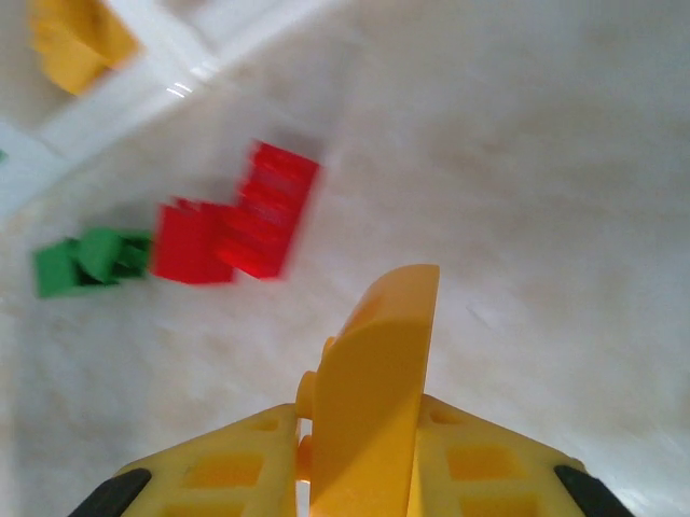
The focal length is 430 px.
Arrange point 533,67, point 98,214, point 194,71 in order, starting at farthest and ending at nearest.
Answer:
point 98,214
point 194,71
point 533,67

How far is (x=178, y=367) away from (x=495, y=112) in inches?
8.81

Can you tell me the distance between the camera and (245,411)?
23.7 centimetres

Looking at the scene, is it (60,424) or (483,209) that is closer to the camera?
(483,209)

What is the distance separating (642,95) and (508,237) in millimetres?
71

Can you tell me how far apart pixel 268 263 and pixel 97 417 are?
0.189m

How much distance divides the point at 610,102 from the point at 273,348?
19.0 cm

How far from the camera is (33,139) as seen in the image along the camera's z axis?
239mm

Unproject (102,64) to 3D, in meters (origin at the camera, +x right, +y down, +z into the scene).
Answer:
(-0.134, -0.110, 0.232)

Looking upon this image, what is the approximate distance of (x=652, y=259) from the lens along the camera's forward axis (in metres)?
0.157

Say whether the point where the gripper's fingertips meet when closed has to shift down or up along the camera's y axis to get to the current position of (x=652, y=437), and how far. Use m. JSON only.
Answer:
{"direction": "down", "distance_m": 0.030}

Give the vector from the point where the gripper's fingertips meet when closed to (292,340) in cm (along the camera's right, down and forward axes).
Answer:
(-2.8, 0.6, 13.0)

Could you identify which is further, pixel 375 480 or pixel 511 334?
pixel 511 334

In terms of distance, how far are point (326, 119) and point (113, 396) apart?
0.229m

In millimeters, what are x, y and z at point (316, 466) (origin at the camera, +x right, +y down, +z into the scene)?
(-6, 40, 82)

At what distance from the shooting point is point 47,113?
9.98 inches

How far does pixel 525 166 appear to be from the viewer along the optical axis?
17.6 cm

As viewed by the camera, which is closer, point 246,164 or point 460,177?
point 460,177

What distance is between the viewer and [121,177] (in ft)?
0.915

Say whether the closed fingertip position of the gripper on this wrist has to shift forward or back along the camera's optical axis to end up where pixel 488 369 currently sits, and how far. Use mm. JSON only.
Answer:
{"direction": "forward", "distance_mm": 89}

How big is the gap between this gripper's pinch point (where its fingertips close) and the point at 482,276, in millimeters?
111

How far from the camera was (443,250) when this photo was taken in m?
0.190

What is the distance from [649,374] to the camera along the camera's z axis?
0.517 ft

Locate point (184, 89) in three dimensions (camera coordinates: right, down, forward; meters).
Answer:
(-0.081, -0.088, 0.213)

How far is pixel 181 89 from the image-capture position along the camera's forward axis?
0.699 feet

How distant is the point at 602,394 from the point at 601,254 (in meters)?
0.055

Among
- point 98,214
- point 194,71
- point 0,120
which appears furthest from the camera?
point 98,214
